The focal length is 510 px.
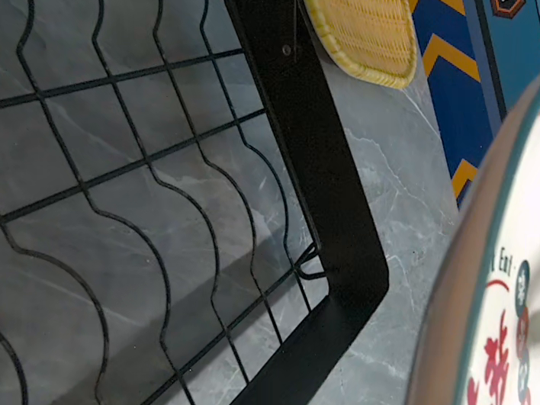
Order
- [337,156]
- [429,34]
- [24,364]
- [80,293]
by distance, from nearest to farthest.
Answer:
1. [24,364]
2. [80,293]
3. [337,156]
4. [429,34]

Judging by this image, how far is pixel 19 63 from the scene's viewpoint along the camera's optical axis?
248 millimetres

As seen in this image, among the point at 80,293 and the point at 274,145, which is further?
the point at 274,145

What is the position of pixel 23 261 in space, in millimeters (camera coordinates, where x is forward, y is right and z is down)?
(234, -95, 23)

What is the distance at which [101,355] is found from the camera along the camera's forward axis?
0.821 ft

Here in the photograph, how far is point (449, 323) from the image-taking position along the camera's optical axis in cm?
7.0

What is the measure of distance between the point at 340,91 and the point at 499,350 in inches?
14.65

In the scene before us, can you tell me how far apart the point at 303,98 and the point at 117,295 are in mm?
152

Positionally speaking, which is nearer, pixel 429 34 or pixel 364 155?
pixel 364 155

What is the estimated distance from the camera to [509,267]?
0.392ft

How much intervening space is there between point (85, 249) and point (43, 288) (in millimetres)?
23

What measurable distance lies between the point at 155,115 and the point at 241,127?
0.066 meters

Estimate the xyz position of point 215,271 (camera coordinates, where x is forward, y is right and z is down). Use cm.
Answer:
(30.8, -2.8, 3.8)

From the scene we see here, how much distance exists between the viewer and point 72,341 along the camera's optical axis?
24.3 cm

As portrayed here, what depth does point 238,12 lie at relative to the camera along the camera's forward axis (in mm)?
332

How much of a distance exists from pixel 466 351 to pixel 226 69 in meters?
0.304

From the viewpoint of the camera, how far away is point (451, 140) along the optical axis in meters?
0.703

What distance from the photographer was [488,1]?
0.641 meters

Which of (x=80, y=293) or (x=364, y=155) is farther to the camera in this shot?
(x=364, y=155)

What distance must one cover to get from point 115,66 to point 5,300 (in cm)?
11.7

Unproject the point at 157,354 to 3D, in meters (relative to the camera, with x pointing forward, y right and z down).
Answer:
(0.271, -0.053, 0.072)

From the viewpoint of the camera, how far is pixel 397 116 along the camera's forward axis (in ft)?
1.798

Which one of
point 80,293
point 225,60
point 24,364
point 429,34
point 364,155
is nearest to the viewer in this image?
point 24,364
